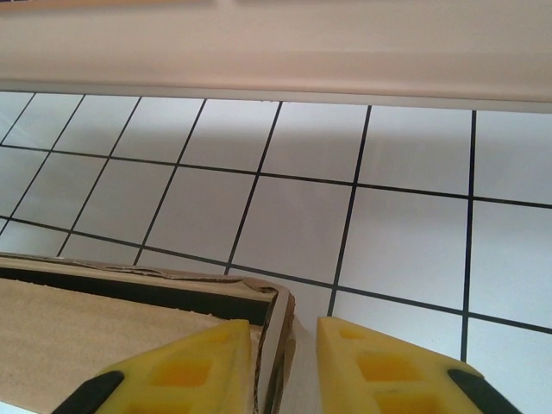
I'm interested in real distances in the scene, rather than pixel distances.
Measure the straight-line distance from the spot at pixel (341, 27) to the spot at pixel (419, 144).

~13.6 cm

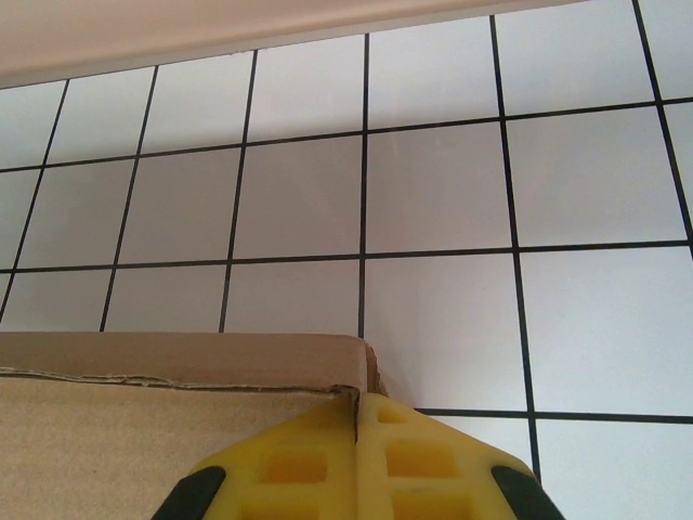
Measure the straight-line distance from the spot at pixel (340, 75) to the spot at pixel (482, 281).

~20.3 cm

